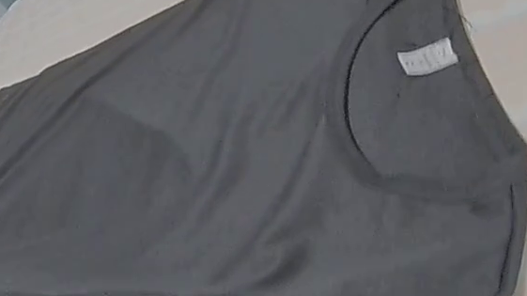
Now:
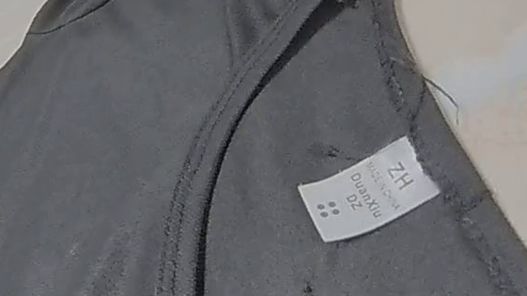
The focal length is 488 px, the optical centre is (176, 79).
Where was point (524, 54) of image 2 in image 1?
[507, 11]
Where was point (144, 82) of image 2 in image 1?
[311, 10]
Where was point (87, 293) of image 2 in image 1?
[283, 104]
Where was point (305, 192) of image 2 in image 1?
[399, 57]
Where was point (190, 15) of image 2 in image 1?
out of view
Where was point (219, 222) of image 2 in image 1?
[356, 71]
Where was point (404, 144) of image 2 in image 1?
[445, 41]
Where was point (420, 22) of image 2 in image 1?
out of view
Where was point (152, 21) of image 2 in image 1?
out of view
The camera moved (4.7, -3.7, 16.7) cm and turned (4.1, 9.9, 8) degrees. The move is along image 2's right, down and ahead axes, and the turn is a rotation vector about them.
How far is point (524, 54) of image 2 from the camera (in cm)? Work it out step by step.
In image 1: (507, 11)
Lens distortion: too large to triangulate
Depth by eye ≈ 11.4 cm
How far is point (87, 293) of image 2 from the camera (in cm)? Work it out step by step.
In image 1: (283, 104)
Lens distortion: too large to triangulate
Depth by eye ≈ 15.1 cm
